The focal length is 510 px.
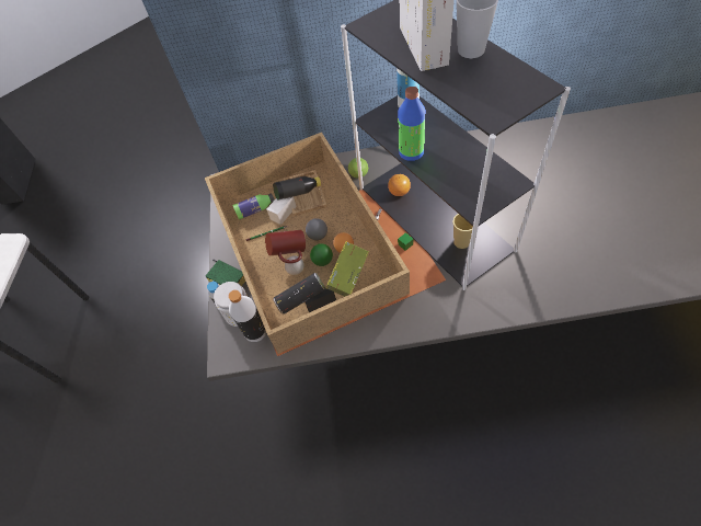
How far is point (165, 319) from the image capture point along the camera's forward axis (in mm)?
2185

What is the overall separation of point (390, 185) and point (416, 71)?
542 millimetres

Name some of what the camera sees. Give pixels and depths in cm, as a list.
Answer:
- cup [461, 236]: 143.3 cm
- bottle [246, 317]: 128.2 cm
- can [299, 294]: 132.7 cm

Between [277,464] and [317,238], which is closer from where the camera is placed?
[317,238]

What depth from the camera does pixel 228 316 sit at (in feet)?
4.51

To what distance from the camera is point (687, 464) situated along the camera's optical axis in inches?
66.81

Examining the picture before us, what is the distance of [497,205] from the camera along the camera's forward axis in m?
1.22

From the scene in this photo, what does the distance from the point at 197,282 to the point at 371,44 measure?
1469 mm

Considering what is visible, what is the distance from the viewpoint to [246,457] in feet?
6.04

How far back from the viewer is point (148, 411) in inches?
77.58

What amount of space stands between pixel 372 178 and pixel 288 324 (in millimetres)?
635

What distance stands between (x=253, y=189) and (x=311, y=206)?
0.22 metres

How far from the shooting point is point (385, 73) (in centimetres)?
167.6

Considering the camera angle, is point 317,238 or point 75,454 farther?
point 75,454

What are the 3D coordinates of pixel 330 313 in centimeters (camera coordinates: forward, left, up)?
(132.6, 5.3, -13.3)

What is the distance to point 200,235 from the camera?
7.924ft

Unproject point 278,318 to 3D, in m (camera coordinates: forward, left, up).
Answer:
(1.429, 0.202, -0.155)

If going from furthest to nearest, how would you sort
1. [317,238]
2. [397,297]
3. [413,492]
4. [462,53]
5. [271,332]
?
[413,492]
[317,238]
[397,297]
[271,332]
[462,53]
